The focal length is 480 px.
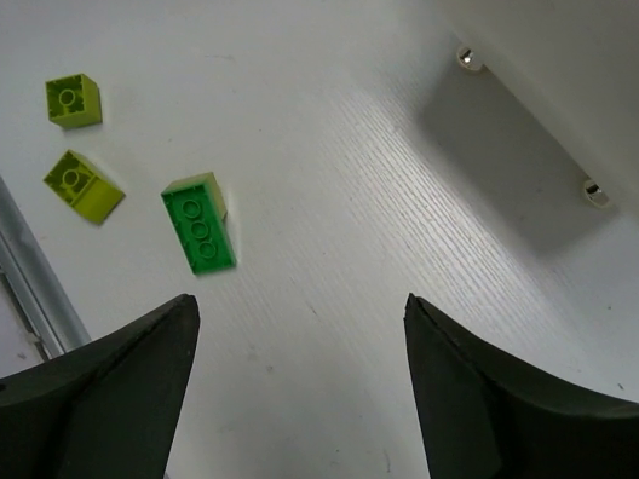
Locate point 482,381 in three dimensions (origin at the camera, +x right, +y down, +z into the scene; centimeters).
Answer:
(2.9, 2.5, 8.3)

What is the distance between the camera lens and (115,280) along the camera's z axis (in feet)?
1.19

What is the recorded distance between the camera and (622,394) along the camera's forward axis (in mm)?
302

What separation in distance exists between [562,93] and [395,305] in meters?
0.17

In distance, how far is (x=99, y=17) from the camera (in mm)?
390

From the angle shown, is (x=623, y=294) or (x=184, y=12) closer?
(x=623, y=294)

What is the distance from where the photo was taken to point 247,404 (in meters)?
0.34

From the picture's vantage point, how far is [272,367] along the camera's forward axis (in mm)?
336

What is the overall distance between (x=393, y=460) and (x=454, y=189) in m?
0.19

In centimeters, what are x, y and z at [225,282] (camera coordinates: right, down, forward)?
(-6.9, 3.2, 34.9)

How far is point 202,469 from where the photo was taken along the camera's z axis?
1.098 feet

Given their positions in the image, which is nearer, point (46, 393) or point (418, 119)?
point (46, 393)

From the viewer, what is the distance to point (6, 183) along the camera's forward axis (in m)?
0.38

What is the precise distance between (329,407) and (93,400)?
266mm

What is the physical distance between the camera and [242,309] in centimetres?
34.5

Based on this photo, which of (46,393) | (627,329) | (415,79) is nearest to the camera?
(46,393)

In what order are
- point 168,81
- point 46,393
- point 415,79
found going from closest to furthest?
point 46,393, point 415,79, point 168,81

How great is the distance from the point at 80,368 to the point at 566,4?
0.631 feet

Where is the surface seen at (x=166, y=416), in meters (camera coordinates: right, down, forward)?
(-0.039, 0.046, 0.120)

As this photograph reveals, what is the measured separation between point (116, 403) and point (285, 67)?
0.32 meters

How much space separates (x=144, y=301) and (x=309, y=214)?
5.54 inches

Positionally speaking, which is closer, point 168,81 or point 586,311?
point 586,311

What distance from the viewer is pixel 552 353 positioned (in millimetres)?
311
